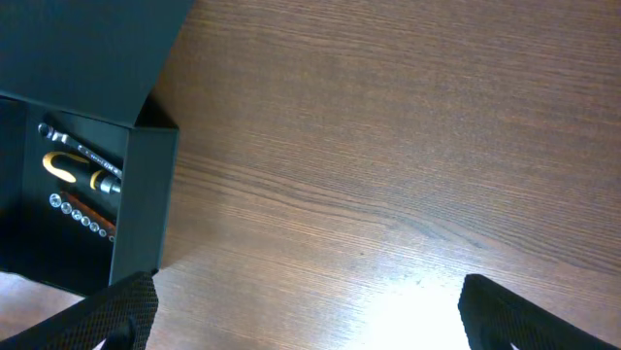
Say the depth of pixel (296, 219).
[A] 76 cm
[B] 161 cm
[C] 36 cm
C
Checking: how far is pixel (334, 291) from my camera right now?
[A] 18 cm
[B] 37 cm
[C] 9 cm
B
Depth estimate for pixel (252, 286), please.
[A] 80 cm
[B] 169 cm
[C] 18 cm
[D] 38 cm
D
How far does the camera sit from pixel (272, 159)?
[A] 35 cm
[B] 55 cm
A
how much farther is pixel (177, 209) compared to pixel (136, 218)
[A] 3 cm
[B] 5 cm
B
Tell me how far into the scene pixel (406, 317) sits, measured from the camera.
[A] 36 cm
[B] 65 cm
A
